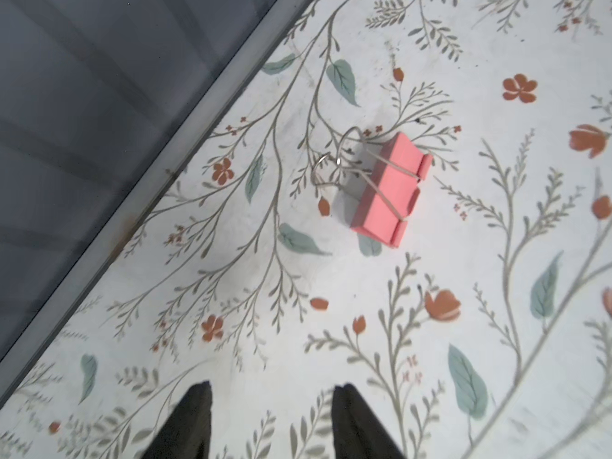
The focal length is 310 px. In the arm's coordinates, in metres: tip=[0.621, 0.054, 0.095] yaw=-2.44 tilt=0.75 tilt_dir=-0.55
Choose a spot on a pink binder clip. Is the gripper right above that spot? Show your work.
Pink binder clip: at (387, 202)
Spot straight below the gripper: (316, 360)
Gap right in the image ~ 0.041 m
Gap up in the image ~ 0.074 m
Image right, in the arm's axes = (cos(yaw), sin(yaw)) = (cos(-2.44), sin(-2.44)) = (-0.764, -0.645)
Image up, in the arm's axes = (-sin(yaw), cos(yaw)) = (0.645, -0.764)
Move = gap right * image right + gap up * image up = 0.041 * (-0.764, -0.645) + 0.074 * (0.645, -0.764) = (0.016, -0.083) m
New position = tip + move = (0.621, 0.054) + (0.016, -0.083) = (0.637, -0.029) m
Distance to move = sqrt(0.016**2 + (-0.083)**2) = 0.085 m
Lined up (within 0.02 m)? 0.085 >= 0.02, so no
